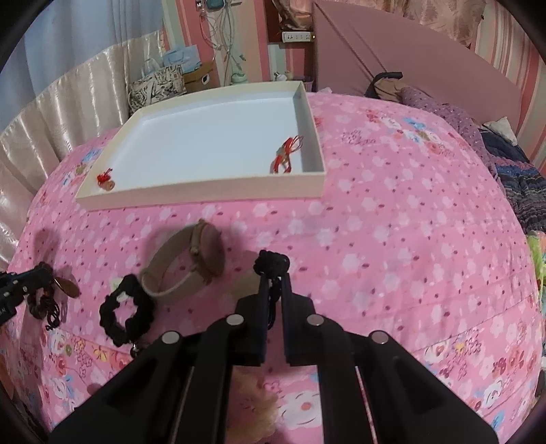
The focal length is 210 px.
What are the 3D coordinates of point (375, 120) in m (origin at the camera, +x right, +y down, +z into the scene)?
(0.155, -0.158, 0.264)

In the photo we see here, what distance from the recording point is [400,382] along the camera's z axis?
3.9 centimetres

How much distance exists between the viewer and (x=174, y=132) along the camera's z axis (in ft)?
0.979

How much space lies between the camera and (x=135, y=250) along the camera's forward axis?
18.5cm

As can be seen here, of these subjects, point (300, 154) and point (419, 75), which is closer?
point (300, 154)

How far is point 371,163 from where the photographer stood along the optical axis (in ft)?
0.710

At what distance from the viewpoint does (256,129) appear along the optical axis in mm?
275

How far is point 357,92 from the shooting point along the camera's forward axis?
0.884m

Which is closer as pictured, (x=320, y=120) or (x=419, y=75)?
(x=320, y=120)

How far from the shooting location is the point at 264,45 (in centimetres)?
81.1

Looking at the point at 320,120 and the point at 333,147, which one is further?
the point at 320,120

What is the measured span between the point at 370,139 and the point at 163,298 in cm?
28.6

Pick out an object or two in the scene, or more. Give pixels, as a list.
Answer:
- brown pendant (66,286)
- black knotted cord (272,265)

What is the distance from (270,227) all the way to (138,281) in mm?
134

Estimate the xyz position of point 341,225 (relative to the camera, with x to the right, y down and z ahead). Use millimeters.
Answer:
(61, 1, 183)

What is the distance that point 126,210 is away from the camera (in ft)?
0.713

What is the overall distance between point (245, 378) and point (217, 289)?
76 millimetres

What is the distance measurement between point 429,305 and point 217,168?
0.264 metres
